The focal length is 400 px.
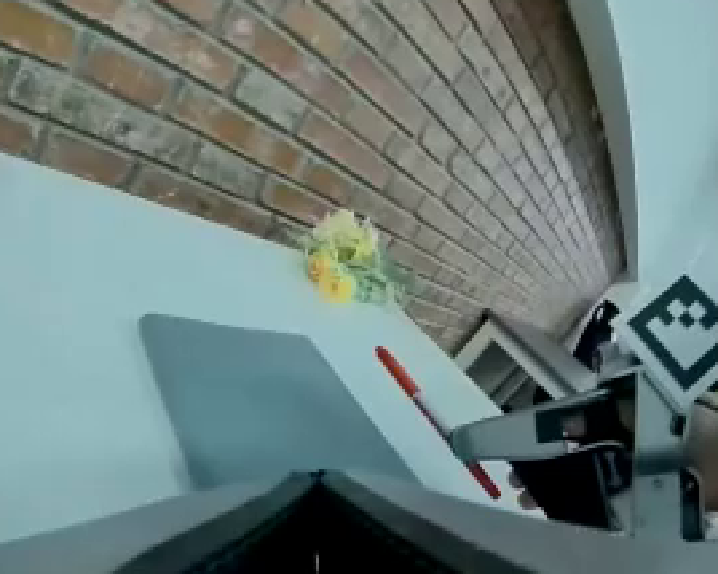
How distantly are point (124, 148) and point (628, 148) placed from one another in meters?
1.335

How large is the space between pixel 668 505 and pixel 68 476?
11.77 inches

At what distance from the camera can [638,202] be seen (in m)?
1.460

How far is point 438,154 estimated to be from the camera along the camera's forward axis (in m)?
0.801

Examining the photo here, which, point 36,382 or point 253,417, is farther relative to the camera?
point 253,417

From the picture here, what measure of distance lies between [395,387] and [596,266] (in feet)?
7.222

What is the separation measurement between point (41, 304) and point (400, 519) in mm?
221

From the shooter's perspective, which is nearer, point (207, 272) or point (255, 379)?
point (255, 379)

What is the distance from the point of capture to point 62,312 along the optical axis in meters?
0.198

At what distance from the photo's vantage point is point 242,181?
576 millimetres

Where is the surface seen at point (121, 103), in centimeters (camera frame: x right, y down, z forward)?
(-27.8, -21.9, 40.7)

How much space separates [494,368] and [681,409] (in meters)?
2.083

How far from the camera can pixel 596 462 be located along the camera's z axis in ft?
0.769

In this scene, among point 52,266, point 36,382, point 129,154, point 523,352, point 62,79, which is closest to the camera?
point 36,382

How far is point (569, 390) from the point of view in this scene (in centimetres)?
128.7

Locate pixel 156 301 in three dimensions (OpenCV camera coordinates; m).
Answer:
(-0.144, 0.011, 0.268)

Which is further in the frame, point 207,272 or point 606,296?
point 606,296

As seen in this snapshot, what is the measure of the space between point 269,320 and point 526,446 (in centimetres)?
22.8

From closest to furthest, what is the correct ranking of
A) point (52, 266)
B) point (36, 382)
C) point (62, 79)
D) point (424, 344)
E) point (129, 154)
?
point (36, 382), point (52, 266), point (62, 79), point (129, 154), point (424, 344)

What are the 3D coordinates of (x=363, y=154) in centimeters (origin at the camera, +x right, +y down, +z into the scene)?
(0.9, -23.1, 68.6)

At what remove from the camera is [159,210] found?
15.60 inches

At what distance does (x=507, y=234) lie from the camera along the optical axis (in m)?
1.213

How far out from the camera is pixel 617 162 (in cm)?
125.4
